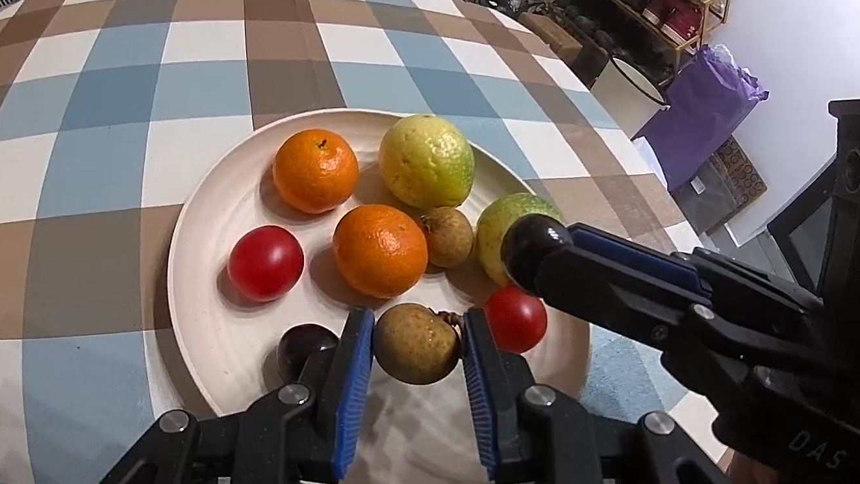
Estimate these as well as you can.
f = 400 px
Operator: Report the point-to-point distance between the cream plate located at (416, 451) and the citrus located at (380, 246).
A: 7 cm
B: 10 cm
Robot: B
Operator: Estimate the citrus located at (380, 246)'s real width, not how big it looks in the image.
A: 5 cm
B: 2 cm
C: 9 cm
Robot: A
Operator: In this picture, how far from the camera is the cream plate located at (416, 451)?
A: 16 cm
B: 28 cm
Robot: A
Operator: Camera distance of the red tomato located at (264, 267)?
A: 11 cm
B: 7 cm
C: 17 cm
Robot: C
